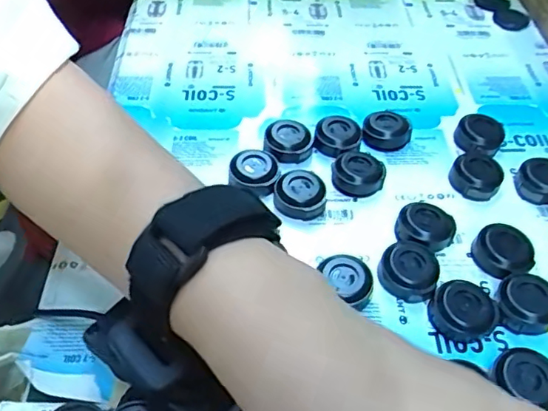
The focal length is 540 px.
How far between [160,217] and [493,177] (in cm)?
22.3

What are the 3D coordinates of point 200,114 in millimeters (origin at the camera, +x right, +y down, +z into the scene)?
(-51, -63, 372)

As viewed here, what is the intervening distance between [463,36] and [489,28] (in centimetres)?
3.2

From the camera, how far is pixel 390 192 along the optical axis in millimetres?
325

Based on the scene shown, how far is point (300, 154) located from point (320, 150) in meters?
0.017

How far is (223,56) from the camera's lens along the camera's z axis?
1.354ft

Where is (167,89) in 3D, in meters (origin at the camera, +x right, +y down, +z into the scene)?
(-0.077, -0.084, 0.389)

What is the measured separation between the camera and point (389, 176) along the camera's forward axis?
1.101 ft

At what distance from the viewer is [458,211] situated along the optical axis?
31.6 cm

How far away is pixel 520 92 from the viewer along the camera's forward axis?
1.298 ft

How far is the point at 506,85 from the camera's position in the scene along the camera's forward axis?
40.0cm

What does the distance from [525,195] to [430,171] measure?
5.7cm

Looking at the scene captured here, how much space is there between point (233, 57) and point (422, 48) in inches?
5.95

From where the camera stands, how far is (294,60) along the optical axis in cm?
41.5

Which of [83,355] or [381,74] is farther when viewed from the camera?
[381,74]

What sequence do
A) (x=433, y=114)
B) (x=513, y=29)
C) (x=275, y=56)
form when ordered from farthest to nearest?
(x=513, y=29), (x=275, y=56), (x=433, y=114)

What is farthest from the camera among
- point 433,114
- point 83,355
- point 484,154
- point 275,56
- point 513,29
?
point 513,29

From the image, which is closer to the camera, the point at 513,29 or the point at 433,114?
the point at 433,114

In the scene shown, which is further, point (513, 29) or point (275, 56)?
point (513, 29)

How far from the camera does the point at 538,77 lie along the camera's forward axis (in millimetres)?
406

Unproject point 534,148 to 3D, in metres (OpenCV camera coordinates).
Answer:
(0.172, -0.038, 0.353)

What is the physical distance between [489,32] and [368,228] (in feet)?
0.815

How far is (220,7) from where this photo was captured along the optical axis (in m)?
0.459
